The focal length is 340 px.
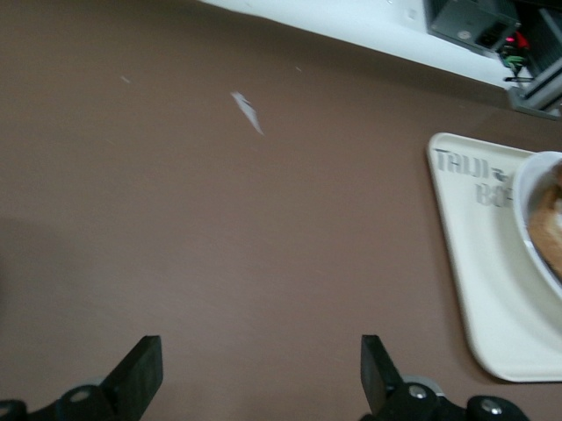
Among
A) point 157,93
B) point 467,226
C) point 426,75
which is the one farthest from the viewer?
point 426,75

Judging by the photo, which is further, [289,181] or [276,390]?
[289,181]

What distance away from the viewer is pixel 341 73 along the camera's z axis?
16.01 inches

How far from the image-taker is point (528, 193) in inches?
14.87

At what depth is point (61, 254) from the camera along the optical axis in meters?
0.237

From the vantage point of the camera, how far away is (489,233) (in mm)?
361

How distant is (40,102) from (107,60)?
0.241 ft

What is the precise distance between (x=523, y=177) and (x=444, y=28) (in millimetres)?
272

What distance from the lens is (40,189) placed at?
0.251m

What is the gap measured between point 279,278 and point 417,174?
0.201 meters

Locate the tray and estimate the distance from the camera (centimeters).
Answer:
[479,263], 33.9 centimeters

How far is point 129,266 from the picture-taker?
9.72 inches

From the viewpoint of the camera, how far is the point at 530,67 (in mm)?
539

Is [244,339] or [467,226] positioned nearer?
[244,339]

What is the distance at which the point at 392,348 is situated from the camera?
277mm

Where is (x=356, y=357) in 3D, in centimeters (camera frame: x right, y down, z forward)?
(5.7, 11.2, 26.6)

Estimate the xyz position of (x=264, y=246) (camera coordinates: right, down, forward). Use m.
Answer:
(-0.016, 0.026, 0.284)

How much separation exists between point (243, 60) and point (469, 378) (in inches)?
14.78
